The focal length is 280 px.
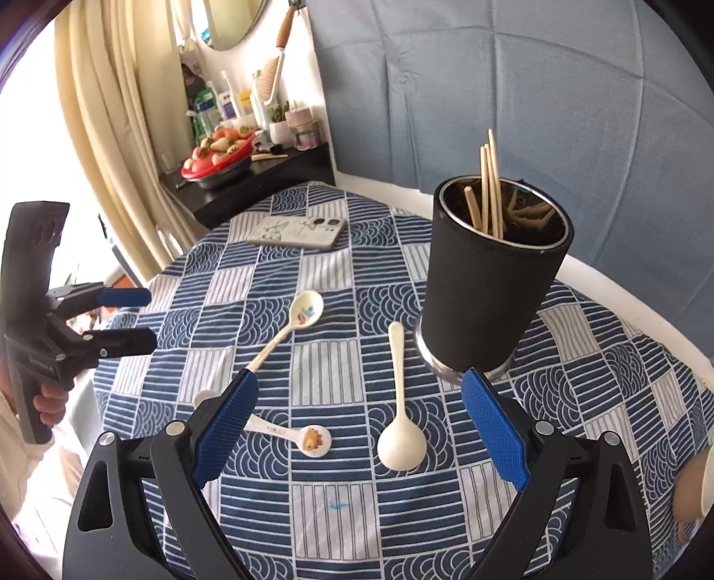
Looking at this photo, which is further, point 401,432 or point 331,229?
point 331,229

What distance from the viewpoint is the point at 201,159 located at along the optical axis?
44.3cm

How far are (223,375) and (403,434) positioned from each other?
8.04 inches

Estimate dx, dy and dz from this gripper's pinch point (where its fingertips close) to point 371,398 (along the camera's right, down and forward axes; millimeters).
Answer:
(14, 60, 120)

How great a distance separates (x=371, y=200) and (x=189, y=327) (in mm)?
372

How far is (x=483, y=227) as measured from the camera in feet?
0.669

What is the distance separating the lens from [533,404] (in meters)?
0.214

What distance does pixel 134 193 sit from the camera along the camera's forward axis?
2.265 feet

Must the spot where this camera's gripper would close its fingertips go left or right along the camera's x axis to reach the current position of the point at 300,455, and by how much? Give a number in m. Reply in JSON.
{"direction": "left", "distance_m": 0.051}

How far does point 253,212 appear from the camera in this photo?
49.6 centimetres

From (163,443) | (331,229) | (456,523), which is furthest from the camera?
(331,229)

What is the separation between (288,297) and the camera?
349mm

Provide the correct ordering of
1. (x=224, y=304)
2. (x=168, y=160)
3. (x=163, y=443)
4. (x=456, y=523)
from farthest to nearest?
1. (x=168, y=160)
2. (x=224, y=304)
3. (x=456, y=523)
4. (x=163, y=443)

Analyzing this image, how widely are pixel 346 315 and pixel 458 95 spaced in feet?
1.177

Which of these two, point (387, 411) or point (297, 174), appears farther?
point (297, 174)

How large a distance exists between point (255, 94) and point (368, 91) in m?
0.353

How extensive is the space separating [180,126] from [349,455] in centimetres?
115.1

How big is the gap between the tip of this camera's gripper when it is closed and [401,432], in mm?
119

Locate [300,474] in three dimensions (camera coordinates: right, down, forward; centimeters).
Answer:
(-4.9, 15.8, 20.4)

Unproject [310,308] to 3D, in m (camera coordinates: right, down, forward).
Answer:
(-0.053, 0.015, 0.325)

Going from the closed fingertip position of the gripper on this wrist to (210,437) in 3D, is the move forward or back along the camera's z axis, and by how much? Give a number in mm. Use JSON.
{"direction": "back", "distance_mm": 60}

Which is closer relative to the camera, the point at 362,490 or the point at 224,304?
the point at 362,490

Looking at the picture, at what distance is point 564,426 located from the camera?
0.625ft

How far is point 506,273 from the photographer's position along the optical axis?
0.482 feet

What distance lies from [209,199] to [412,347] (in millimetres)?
467

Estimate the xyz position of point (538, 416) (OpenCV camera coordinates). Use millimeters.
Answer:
(179, 117, 206)

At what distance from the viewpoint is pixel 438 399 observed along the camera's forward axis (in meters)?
0.239
